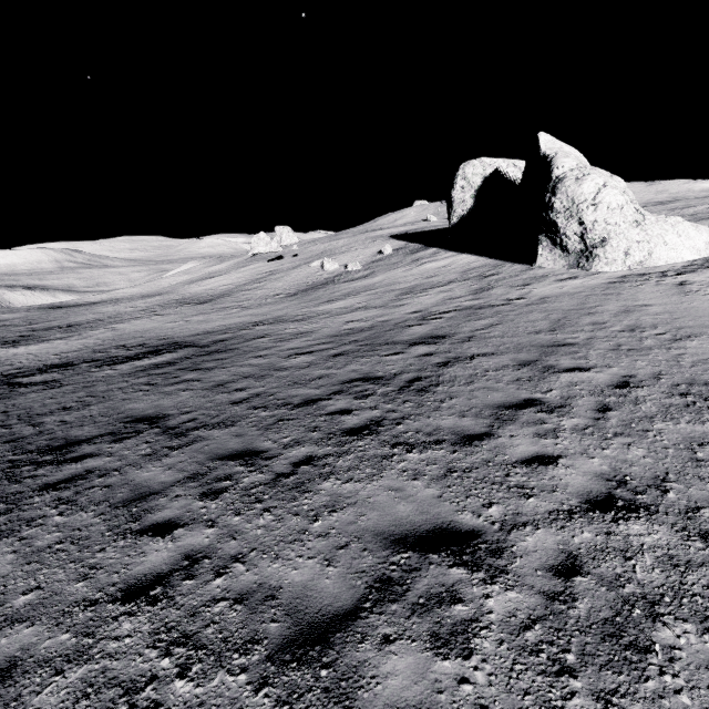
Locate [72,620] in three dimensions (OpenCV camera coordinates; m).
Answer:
(-3.06, 2.89, 3.84)

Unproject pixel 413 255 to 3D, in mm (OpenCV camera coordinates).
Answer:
(5789, -9684, 34625)

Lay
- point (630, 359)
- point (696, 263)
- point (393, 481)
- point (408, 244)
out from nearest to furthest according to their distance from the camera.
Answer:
point (393, 481)
point (630, 359)
point (696, 263)
point (408, 244)

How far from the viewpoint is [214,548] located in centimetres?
463

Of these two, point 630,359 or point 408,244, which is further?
point 408,244

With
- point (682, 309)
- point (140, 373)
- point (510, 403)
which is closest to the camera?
point (510, 403)

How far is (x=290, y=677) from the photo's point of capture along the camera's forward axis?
10.1 ft

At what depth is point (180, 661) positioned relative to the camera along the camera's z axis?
130 inches

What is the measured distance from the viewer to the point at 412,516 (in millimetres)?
4766

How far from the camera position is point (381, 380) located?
9.70 metres

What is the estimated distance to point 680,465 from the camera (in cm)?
518

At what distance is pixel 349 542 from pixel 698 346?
1042 centimetres

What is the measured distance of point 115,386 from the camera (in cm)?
1334

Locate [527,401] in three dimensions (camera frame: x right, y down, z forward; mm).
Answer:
(3653, 992, 7469)

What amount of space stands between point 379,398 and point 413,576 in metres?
4.93

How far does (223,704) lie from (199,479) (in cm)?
377

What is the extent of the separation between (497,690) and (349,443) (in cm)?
425

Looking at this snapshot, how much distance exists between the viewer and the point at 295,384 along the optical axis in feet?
34.2

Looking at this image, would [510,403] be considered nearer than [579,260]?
Yes

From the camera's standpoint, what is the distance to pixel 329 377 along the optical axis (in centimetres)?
1059

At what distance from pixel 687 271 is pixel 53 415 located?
24.7 metres

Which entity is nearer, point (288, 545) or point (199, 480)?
point (288, 545)

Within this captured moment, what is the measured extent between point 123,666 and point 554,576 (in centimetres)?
434
